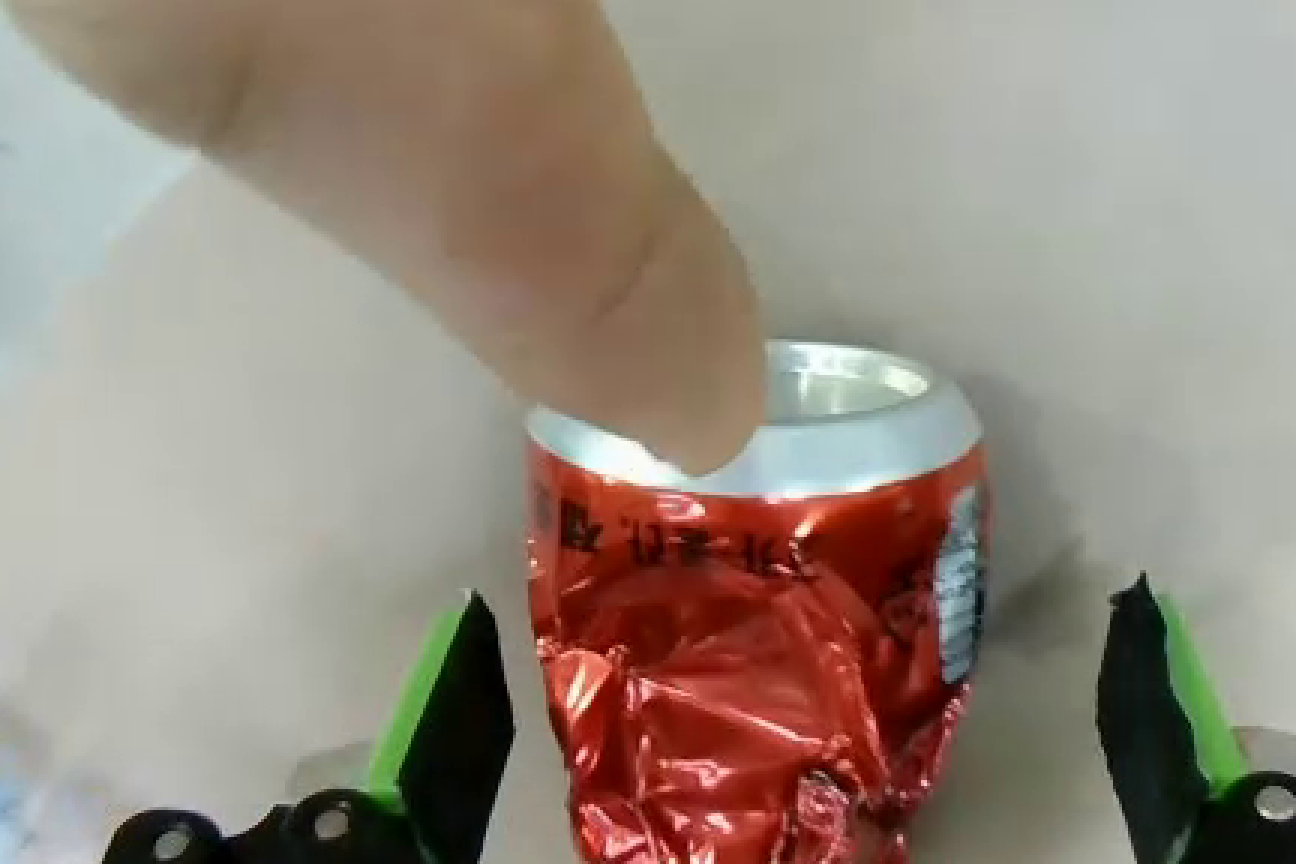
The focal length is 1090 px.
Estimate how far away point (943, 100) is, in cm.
14.2
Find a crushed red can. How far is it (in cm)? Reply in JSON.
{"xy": [760, 631], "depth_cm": 11.0}
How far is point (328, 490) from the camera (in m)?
0.158
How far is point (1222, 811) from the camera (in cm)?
9.1
